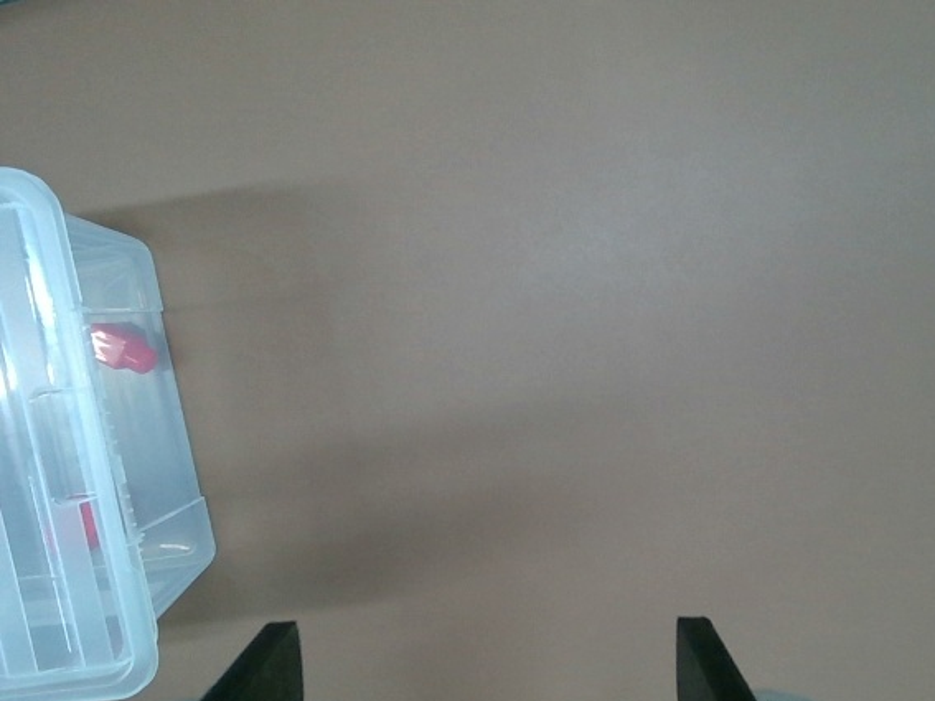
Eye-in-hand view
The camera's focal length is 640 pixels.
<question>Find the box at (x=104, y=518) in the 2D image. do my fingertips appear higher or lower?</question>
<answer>In the 2D image, the fingertips appear lower than the box at (x=104, y=518).</answer>
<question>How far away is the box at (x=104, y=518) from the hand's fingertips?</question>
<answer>Looks like 39.9 centimeters.</answer>
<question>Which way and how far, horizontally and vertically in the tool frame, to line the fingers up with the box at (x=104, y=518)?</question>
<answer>Go 28.4 centimeters to the left and 5.6 centimeters down.</answer>
